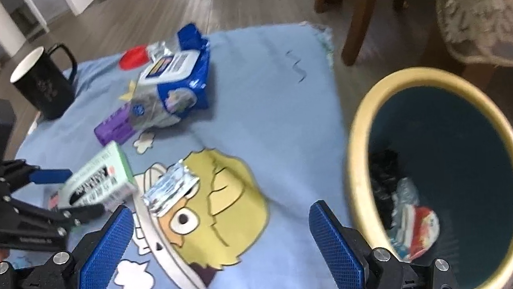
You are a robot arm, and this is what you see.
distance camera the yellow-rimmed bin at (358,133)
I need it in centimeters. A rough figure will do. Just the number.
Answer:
18
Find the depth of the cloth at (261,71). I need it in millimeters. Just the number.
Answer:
287
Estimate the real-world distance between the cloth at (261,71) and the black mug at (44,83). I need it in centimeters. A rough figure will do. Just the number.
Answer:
34
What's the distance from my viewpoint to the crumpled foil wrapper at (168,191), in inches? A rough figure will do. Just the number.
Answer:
9
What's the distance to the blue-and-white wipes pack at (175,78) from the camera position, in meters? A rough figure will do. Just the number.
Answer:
0.25
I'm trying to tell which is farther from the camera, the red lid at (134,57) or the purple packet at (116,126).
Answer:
red lid
